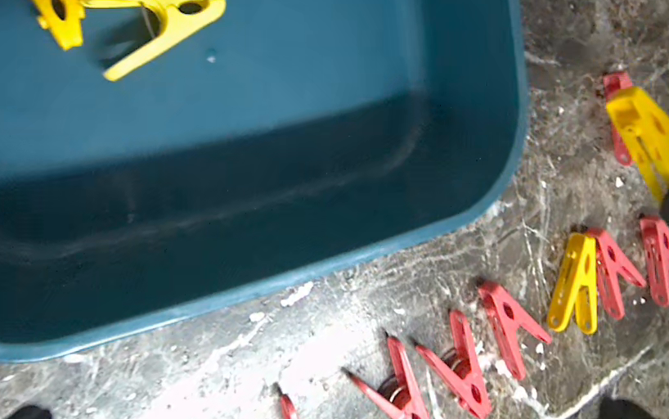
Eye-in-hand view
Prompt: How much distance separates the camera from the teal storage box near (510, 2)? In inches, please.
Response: 9.2 in

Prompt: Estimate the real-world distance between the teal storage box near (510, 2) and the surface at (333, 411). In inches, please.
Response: 8.0 in

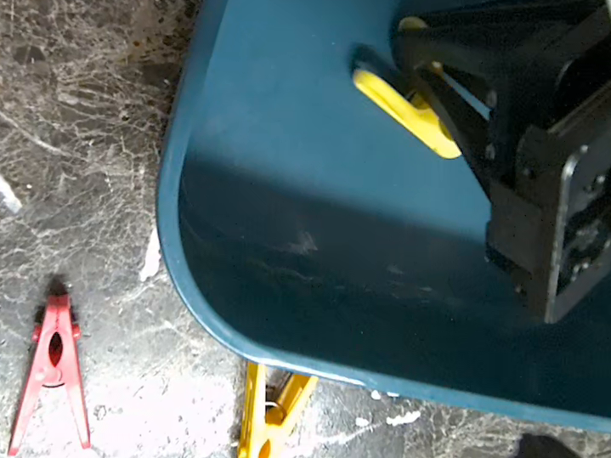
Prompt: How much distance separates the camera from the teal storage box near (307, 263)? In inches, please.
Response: 9.8 in

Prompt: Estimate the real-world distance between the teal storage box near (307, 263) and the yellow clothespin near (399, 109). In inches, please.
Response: 2.8 in

